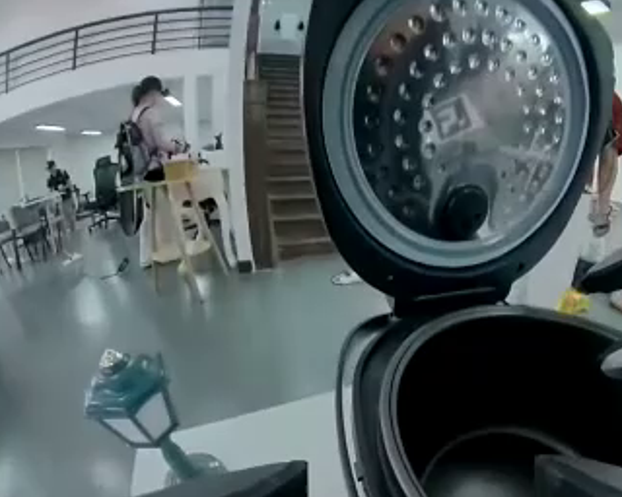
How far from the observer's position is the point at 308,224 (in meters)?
2.666

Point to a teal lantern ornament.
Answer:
(135, 393)

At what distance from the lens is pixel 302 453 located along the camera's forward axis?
31.1 centimetres

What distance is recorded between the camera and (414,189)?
0.689 ft

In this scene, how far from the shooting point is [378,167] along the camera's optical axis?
7.88 inches

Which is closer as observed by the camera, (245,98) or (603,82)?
(603,82)

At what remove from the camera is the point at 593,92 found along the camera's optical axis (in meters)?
0.173

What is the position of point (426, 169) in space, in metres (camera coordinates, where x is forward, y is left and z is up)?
(0.207, -0.080, 0.061)

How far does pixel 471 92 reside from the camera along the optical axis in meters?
0.187

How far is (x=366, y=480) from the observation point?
0.333ft

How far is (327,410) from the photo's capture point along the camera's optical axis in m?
0.370

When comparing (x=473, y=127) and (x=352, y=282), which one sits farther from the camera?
(x=352, y=282)

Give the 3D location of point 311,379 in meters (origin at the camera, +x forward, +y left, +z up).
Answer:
(1.228, 0.021, -0.560)

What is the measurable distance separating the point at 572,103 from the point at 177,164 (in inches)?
74.81

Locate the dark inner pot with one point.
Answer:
[486,496]

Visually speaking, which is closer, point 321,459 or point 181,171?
point 321,459

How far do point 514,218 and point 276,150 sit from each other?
10.923ft

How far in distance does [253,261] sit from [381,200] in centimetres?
213.5

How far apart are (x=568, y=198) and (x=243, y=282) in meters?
2.107
